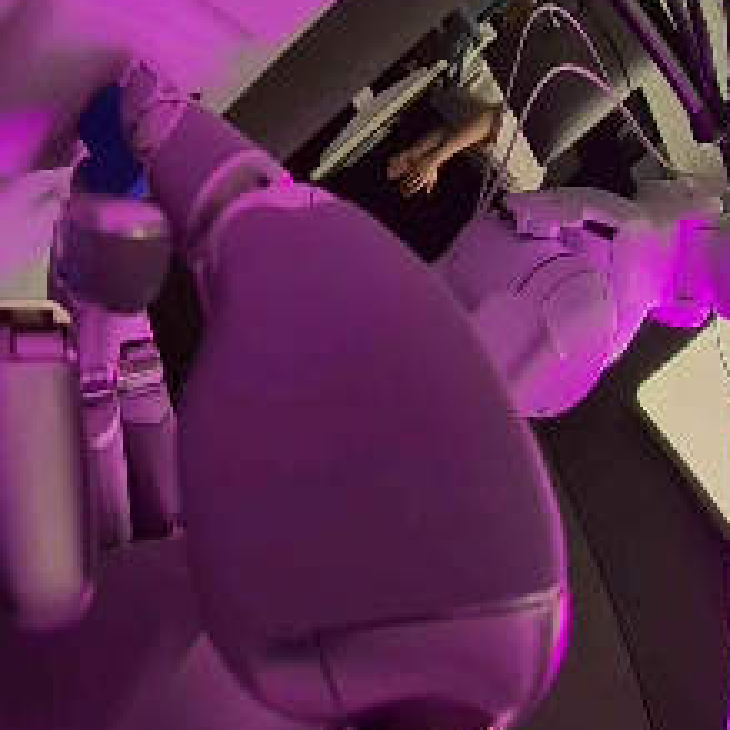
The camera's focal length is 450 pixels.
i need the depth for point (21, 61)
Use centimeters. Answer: 6.4 cm.
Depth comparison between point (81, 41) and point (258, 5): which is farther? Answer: Point (258, 5).
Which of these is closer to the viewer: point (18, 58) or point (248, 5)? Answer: Point (18, 58).
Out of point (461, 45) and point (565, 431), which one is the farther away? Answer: Point (565, 431).
